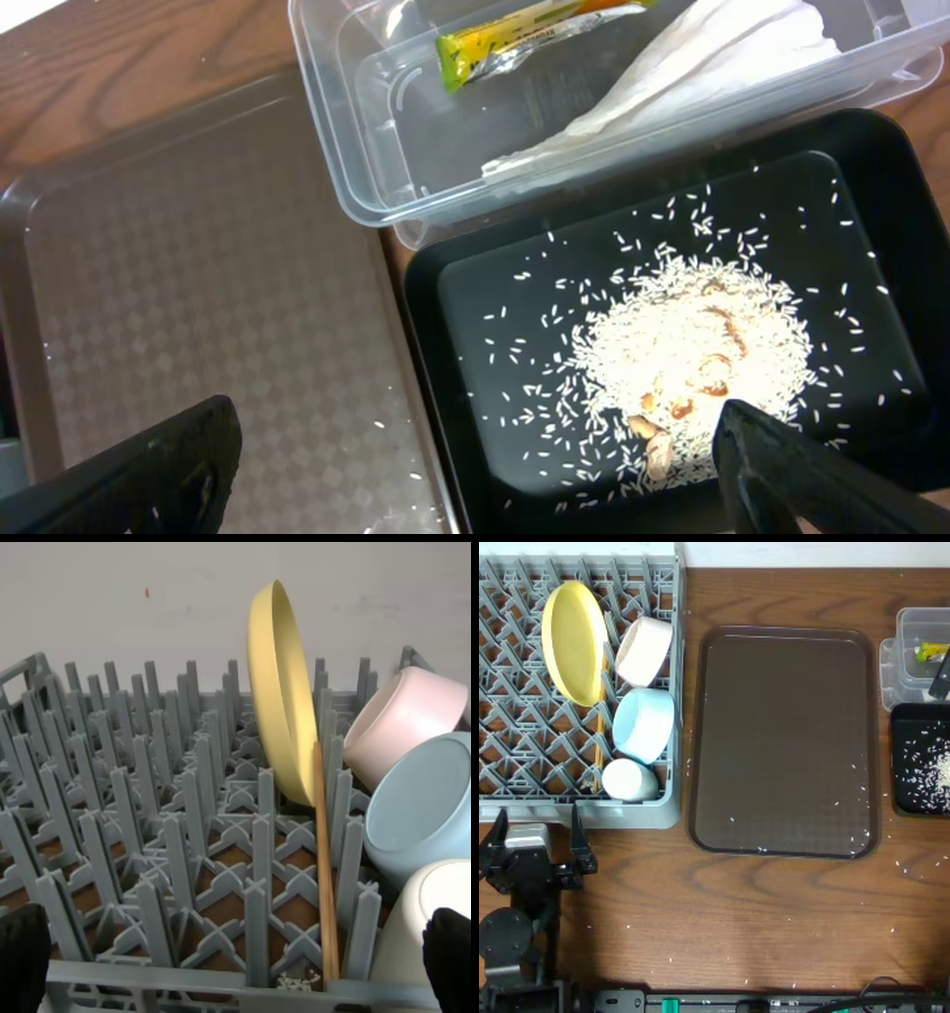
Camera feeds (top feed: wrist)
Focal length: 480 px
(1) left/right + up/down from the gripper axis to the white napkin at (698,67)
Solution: right 130 mm and up 60 mm
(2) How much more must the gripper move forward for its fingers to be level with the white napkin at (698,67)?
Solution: 227 mm
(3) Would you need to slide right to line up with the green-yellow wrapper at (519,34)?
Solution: yes
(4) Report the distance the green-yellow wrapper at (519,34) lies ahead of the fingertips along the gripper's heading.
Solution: 241 mm
